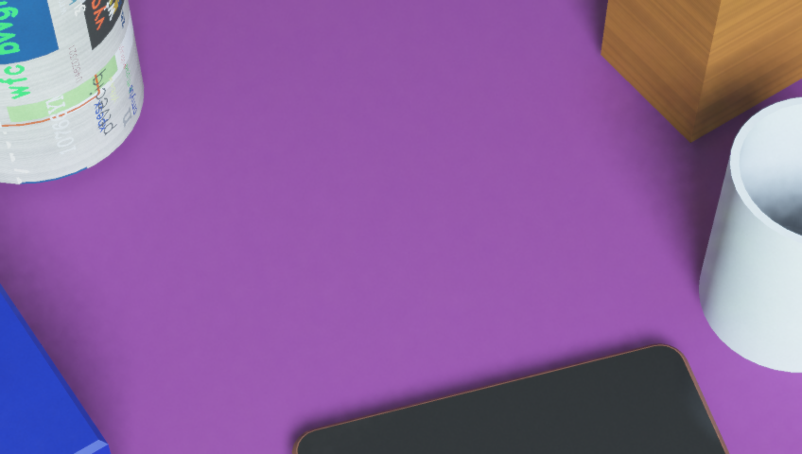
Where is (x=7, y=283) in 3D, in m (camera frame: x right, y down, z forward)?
(-0.149, 0.021, 0.650)

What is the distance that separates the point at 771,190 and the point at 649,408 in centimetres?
9.8

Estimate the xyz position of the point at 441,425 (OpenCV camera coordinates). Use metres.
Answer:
(0.014, 0.070, 0.604)

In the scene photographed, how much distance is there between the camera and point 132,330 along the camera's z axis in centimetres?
63.7

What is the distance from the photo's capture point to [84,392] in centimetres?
62.2

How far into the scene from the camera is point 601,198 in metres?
0.674

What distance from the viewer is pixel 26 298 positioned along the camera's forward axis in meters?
0.646

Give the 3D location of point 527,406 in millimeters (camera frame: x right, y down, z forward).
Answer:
(45, 64, 609)

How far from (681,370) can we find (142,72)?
256 millimetres

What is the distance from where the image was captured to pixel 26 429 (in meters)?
0.543

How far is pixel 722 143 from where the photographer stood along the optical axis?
2.264 feet

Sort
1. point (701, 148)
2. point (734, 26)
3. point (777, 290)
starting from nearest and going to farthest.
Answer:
point (777, 290)
point (734, 26)
point (701, 148)

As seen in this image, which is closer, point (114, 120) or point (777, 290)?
point (777, 290)

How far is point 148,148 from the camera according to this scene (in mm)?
688

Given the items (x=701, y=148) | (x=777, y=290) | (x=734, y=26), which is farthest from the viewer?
(x=701, y=148)

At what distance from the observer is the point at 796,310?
596 millimetres

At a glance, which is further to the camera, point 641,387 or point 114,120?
point 114,120

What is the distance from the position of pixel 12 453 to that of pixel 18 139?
15.3cm

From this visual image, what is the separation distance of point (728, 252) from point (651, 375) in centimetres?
5.3

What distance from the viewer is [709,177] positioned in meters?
0.680

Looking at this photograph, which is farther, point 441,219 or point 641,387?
point 441,219

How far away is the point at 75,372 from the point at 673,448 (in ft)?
0.713

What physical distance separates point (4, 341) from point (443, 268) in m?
0.174
